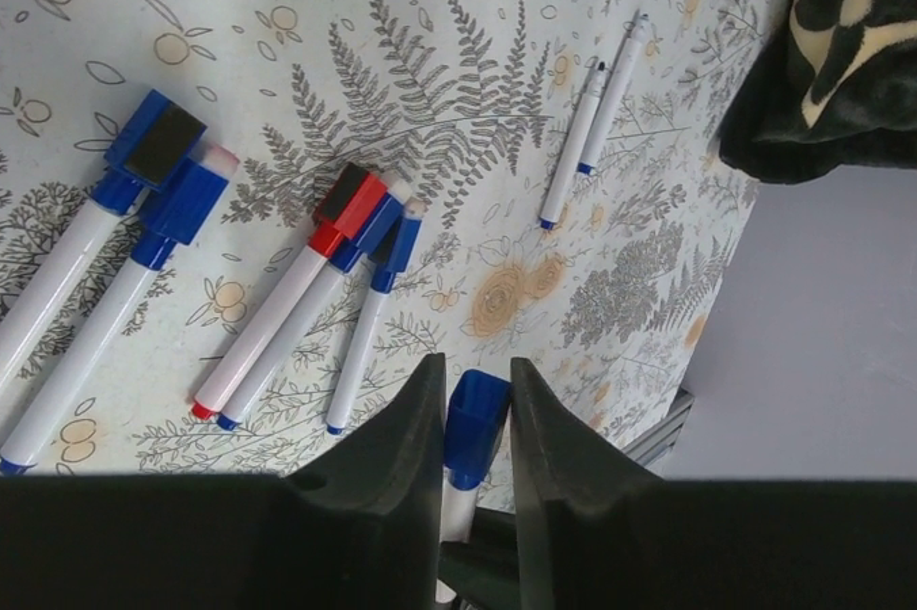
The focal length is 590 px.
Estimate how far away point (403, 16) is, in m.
0.20
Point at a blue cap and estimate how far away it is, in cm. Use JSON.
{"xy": [480, 399], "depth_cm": 12.9}
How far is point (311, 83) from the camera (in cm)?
18.7
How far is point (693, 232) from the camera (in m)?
0.49
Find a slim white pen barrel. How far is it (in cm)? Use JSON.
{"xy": [10, 346], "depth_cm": 15.0}
